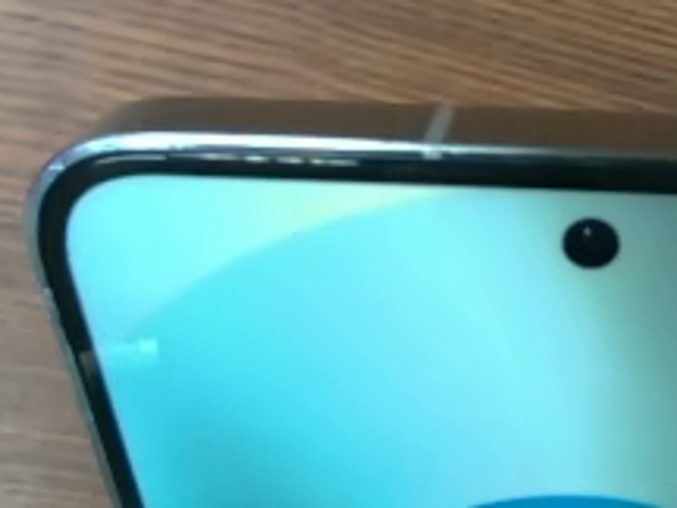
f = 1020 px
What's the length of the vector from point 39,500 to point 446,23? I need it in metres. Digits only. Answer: 0.135
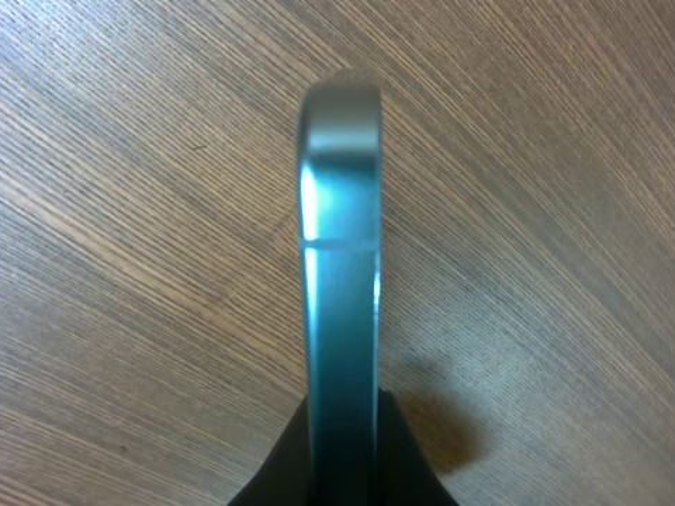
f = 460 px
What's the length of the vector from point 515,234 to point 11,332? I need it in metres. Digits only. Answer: 0.257
